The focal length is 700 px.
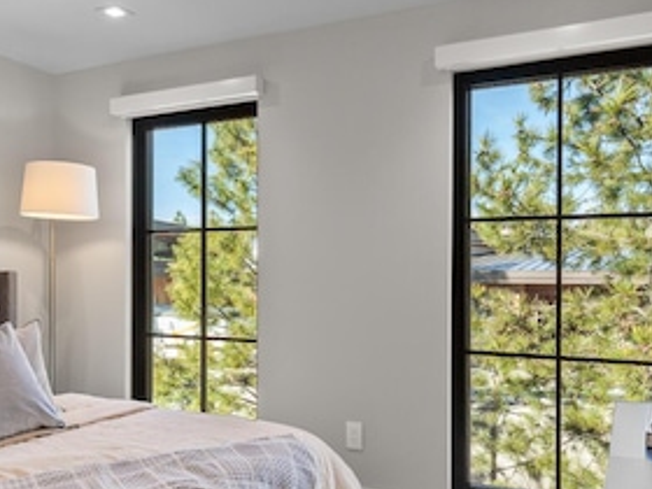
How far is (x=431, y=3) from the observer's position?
133 inches

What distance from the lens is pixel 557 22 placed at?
316cm

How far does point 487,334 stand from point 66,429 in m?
1.90

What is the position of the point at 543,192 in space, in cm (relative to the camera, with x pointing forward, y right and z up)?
(323, 95, 22)

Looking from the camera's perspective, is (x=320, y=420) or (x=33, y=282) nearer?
(x=320, y=420)

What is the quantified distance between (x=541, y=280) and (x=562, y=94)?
0.82 meters

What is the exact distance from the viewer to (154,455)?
7.23ft

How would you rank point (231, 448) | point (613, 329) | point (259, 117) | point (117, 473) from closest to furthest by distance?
point (117, 473) → point (231, 448) → point (613, 329) → point (259, 117)

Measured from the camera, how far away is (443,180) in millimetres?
3314

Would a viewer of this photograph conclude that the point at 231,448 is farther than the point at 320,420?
No

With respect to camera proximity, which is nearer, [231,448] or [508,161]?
[231,448]

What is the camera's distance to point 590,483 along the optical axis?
3.09 meters

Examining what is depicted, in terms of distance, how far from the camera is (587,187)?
315 cm

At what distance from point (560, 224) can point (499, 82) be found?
27.6 inches

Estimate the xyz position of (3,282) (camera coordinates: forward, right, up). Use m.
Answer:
(3.71, -1.76, -0.21)

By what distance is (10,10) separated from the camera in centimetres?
333

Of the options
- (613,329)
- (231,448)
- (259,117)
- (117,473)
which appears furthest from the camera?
(259,117)

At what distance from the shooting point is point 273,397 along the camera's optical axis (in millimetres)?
3633

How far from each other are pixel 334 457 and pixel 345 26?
208 centimetres

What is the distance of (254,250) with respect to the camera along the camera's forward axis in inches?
150

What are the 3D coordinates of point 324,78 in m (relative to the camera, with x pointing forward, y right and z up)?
(3.59, -0.02, 0.82)

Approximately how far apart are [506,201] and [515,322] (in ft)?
1.81

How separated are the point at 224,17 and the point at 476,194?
4.85 feet
